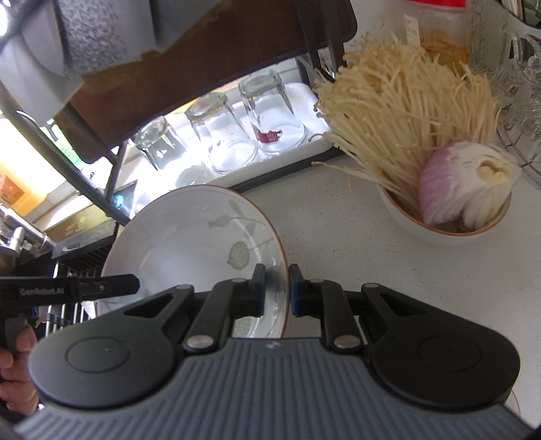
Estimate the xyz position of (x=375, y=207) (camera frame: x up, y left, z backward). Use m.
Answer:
(0.000, -0.096, -0.225)

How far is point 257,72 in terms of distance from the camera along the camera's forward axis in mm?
252

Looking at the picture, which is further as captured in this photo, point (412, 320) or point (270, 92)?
point (270, 92)

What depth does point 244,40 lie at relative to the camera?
220 millimetres

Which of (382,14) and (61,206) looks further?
(61,206)

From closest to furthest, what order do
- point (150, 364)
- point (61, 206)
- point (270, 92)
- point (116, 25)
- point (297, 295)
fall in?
point (150, 364) → point (297, 295) → point (116, 25) → point (270, 92) → point (61, 206)

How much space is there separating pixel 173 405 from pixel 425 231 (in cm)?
15.6

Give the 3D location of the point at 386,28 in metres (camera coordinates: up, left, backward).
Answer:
(0.269, -0.169, -0.276)

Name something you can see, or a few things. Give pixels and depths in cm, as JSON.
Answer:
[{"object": "cut onion", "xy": [467, 179], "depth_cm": 10.9}, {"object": "bowl", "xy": [450, 227], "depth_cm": 13.1}]

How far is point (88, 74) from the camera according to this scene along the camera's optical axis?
0.15 meters

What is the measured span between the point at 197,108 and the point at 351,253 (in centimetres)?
22.4

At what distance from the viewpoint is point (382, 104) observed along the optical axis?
142 mm

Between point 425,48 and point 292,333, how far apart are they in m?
0.37

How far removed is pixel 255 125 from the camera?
11.00 inches

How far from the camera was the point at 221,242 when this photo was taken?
0.603 feet

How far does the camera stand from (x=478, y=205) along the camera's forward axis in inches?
4.50

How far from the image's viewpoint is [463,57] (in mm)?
227

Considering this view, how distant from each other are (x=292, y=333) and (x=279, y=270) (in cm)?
8.1
